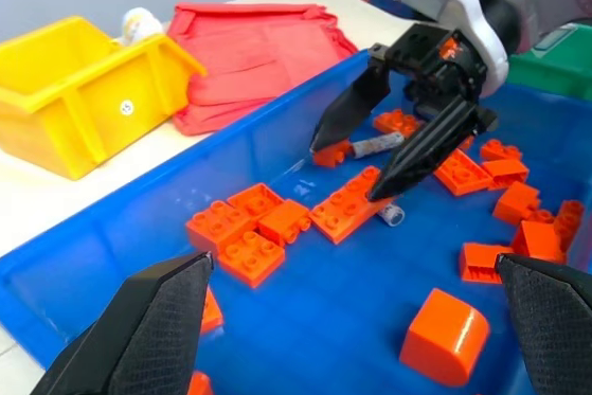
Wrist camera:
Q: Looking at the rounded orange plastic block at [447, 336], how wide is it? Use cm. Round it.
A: 3 cm.
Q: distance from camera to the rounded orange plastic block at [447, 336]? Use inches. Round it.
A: 8 in.
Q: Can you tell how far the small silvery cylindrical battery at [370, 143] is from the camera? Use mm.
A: 341 mm.
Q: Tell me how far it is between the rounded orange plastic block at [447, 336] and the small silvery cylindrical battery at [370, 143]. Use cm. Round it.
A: 19 cm.
